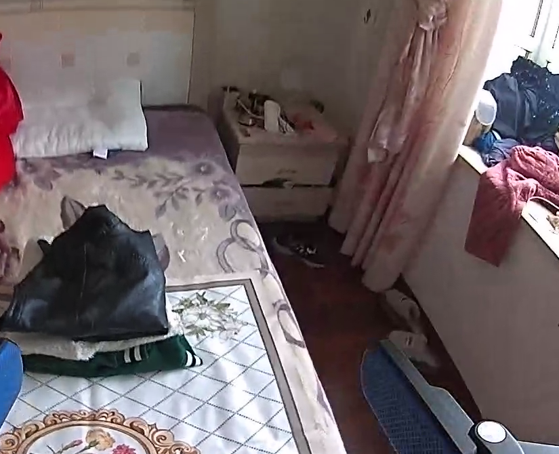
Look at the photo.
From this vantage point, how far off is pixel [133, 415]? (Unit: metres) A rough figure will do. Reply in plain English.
From the lens, pixel [133, 415] is about 0.7m away.

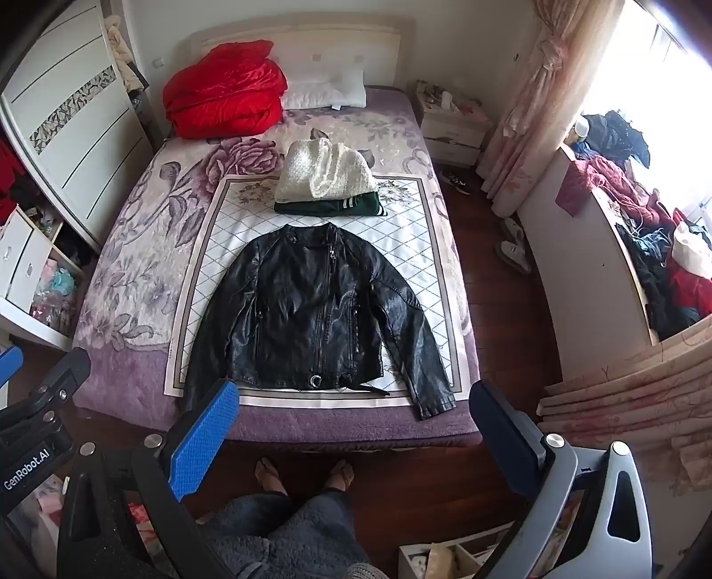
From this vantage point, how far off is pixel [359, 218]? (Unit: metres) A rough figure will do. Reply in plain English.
From the lens, pixel [359, 218] is about 0.9m away.

